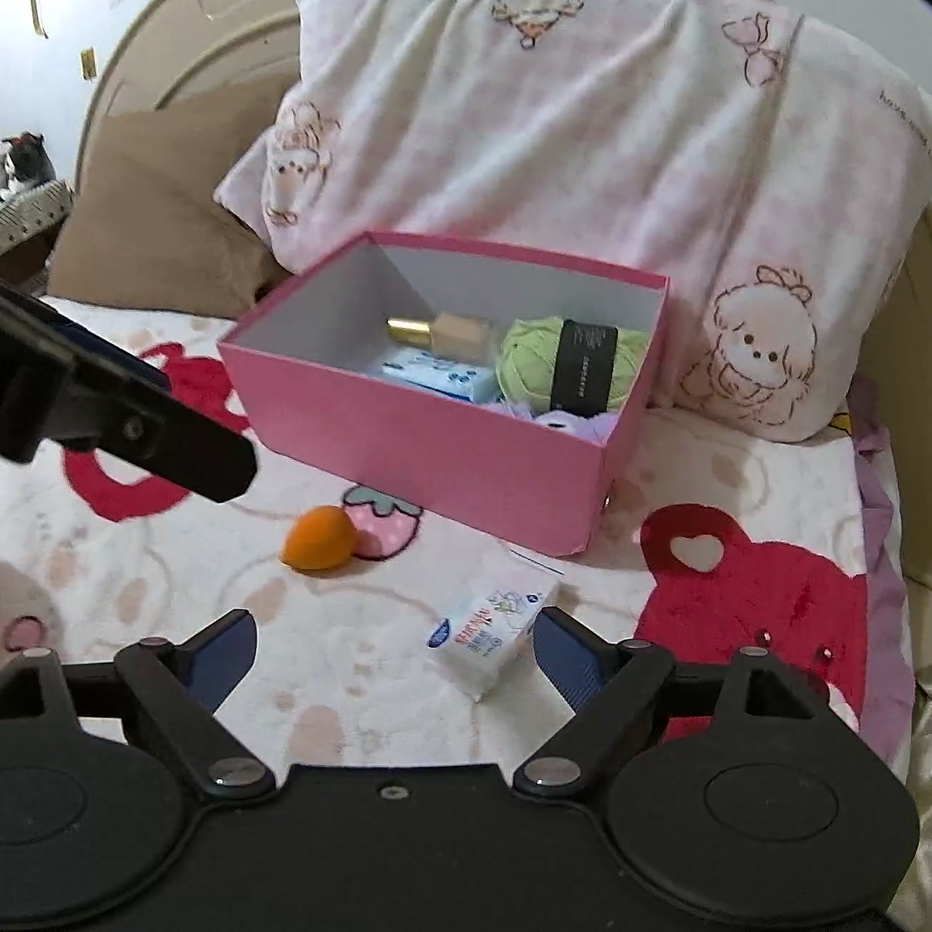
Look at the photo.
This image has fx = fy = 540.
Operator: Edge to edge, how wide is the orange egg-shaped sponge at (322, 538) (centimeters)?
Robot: 4.4 centimeters
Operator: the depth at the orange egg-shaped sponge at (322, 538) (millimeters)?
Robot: 341 millimeters
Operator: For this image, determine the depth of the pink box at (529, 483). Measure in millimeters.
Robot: 295 millimeters
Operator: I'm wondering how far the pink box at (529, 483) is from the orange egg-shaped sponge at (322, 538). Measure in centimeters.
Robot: 13.4 centimeters
